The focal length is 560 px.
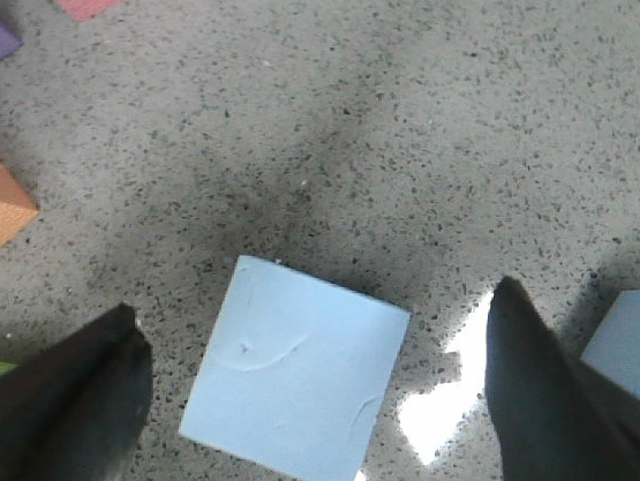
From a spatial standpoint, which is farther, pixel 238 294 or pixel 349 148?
pixel 349 148

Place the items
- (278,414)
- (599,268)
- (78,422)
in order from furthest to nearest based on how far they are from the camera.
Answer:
1. (599,268)
2. (278,414)
3. (78,422)

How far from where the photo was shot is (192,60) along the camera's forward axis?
0.843ft

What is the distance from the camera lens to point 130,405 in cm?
9.8

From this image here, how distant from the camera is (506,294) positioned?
0.11 meters

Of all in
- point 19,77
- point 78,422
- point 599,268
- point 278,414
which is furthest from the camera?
point 19,77

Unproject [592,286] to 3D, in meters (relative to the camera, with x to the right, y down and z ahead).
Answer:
(0.113, 0.019, 0.234)

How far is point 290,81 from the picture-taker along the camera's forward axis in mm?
253

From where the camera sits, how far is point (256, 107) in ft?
0.83

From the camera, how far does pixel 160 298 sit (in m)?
0.25

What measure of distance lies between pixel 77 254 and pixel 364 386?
14.6 centimetres

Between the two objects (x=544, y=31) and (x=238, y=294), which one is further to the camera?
(x=544, y=31)

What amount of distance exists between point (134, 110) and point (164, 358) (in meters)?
0.11

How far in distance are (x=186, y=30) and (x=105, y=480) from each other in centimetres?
21.6

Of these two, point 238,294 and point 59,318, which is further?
point 59,318

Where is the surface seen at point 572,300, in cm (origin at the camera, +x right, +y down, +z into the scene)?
(10.4, 2.5, 23.4)

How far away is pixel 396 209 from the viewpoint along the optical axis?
0.24 m

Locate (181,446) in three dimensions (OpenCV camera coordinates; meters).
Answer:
(-0.057, 0.086, 0.240)

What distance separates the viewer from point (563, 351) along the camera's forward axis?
0.09 meters

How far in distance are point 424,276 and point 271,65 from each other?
116mm

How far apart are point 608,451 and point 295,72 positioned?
213 mm

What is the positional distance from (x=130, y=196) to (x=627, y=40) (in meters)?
0.23

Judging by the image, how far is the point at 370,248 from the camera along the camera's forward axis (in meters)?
0.24
